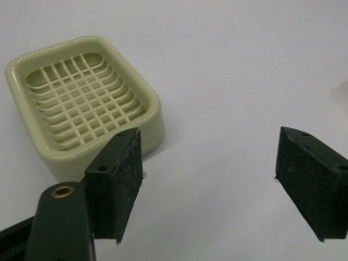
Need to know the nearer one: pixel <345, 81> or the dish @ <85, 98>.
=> The dish @ <85, 98>
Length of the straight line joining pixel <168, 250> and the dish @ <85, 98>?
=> About 12.8cm
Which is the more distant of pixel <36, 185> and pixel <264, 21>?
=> Pixel <264, 21>
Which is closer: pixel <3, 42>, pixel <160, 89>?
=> Pixel <160, 89>
